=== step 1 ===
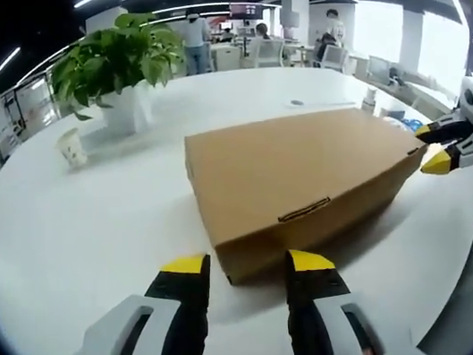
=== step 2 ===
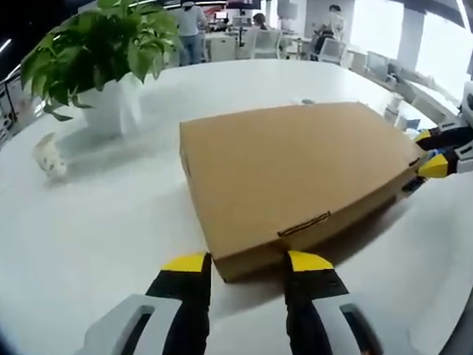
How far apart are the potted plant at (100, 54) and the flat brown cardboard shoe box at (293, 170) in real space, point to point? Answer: 34.8 centimetres.
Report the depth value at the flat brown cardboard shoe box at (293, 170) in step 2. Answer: 14.3 centimetres.
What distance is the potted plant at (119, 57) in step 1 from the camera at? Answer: 28.8 centimetres.
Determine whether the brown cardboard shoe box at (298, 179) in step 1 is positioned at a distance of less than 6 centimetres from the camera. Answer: No.
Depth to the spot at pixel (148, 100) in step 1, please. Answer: 45.0 centimetres.
